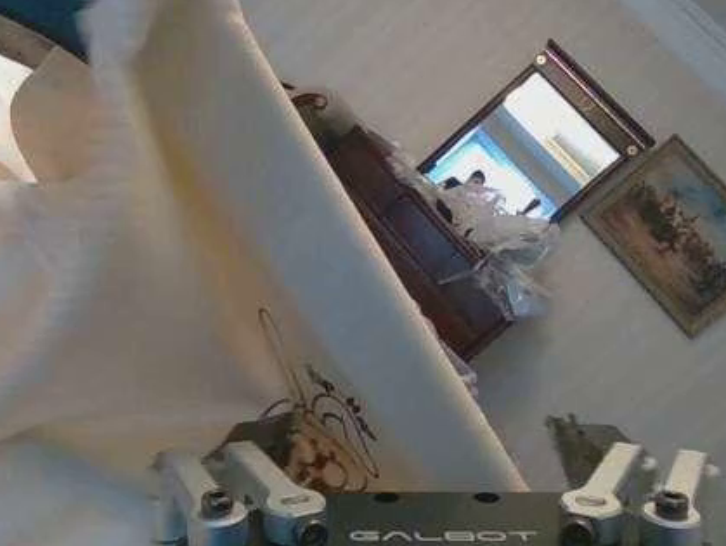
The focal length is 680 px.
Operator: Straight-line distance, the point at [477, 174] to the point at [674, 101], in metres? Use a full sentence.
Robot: The 3D distance between the point at [477, 174] and the point at [674, 101] comes to 1.04 m.
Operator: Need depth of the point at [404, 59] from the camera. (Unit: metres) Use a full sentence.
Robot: The point at [404, 59] is at a depth of 3.66 m.
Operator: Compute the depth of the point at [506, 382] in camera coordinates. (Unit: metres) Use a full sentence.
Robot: The z-distance from the camera to the point at [506, 382] is 3.42 m.
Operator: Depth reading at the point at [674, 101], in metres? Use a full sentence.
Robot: The point at [674, 101] sits 3.31 m from the camera.
